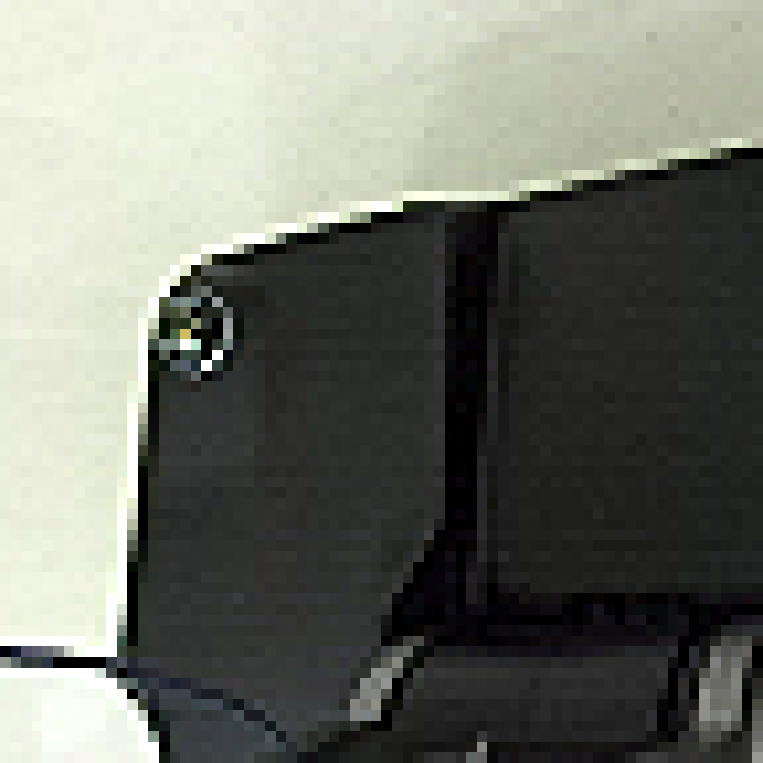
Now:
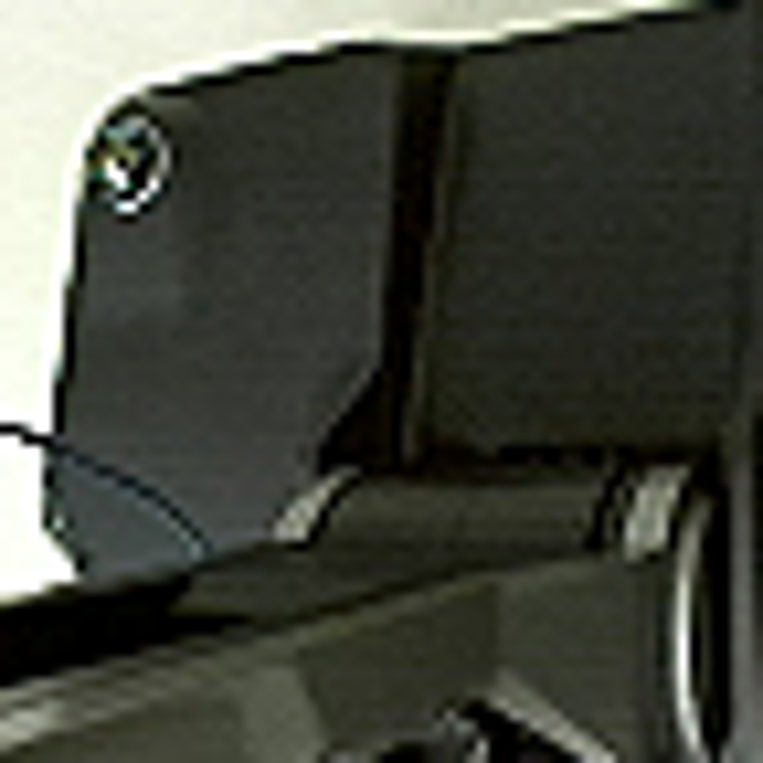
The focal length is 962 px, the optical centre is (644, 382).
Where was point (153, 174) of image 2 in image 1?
[217, 344]
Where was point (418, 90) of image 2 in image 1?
[468, 247]
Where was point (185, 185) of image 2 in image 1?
[248, 352]
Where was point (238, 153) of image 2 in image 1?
[298, 319]
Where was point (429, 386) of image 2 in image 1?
[491, 542]
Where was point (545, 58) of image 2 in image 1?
[591, 207]
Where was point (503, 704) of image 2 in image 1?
out of view
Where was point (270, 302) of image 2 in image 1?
[333, 464]
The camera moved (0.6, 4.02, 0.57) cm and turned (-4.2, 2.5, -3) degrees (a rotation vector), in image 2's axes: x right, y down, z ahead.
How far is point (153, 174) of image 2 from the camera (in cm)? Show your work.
In image 1: (217, 344)
Lens distortion: small
Without the rotation = (217, 344) rotated by (4.2, -2.5, 3) degrees = (167, 247)
Parallax in y = 247 - 174 = 73 px
Pixels from centre = 247 - 382 = -135 px
Depth = (focal length * move down - pixels from centre * move ahead) / parallax = (962 * 4.02 - (-135) * 0.57) / 73 = (3867.24 - (-76.95)) / 73 = 3944.19 / 73 = 54.0 cm
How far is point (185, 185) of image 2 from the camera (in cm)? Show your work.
In image 1: (248, 352)
Lens distortion: small
Without the rotation = (248, 352) rotated by (4.2, -2.5, 3) degrees = (200, 257)
Parallax in y = 257 - 185 = 72 px
Pixels from centre = 257 - 382 = -125 px
Depth = (focal length * move down - pixels from centre * move ahead) / parallax = (962 * 4.02 - (-125) * 0.57) / 72 = (3867.24 - (-71.25)) / 72 = 3938.49 / 72 = 54.7 cm
